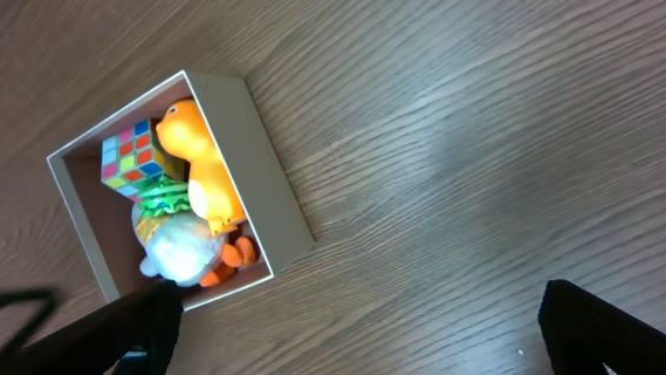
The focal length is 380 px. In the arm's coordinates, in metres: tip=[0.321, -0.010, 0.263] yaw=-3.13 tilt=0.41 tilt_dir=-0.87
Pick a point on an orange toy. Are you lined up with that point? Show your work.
Orange toy: at (185, 136)
Where the gripper would land: (434, 167)
Error right in the picture ≈ -0.229 m
Error up in the picture ≈ 0.028 m
Picture right, in the arm's axes = (cos(yaw), sin(yaw)) = (cos(-3.13), sin(-3.13)) = (-1.000, -0.012)
Picture up, in the arm's axes = (-sin(yaw), cos(yaw)) = (0.012, -1.000)
Move = error right × picture right + error up × picture up = -0.229 × (-1.000, -0.012) + 0.028 × (0.012, -1.000) = (0.229, -0.025) m
Goal = tip + move = (0.321, -0.010) + (0.229, -0.025) = (0.550, -0.035) m
Distance to move = √(0.229² + (-0.025)²) = 0.230 m
Lined up (within 0.02 m)? 0.230 ≥ 0.02, so no
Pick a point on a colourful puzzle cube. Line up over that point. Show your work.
Colourful puzzle cube: at (136, 162)
Where the gripper would land: (434, 167)
Error right in the picture ≈ -0.278 m
Error up in the picture ≈ 0.002 m
Picture right, in the arm's axes = (cos(yaw), sin(yaw)) = (cos(-3.13), sin(-3.13)) = (-1.000, -0.012)
Picture up, in the arm's axes = (-sin(yaw), cos(yaw)) = (0.012, -1.000)
Move = error right × picture right + error up × picture up = -0.278 × (-1.000, -0.012) + 0.002 × (0.012, -1.000) = (0.278, 0.001) m
Goal = tip + move = (0.321, -0.010) + (0.278, 0.001) = (0.599, -0.009) m
Distance to move = √(0.278² + 0.001²) = 0.278 m
Lined up to begin with (within 0.02 m)? 0.278 ≥ 0.02, so no
